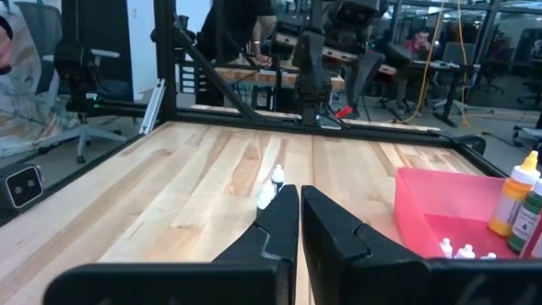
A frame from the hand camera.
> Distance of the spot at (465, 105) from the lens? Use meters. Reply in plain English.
Approximately 4.44 meters.
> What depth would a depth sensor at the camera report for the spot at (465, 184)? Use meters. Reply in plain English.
It's roughly 0.42 meters from the lens.
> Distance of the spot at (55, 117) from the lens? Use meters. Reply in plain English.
Depth: 2.92 meters.
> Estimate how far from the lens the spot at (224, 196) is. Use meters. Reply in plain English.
It's roughly 0.45 meters from the lens.
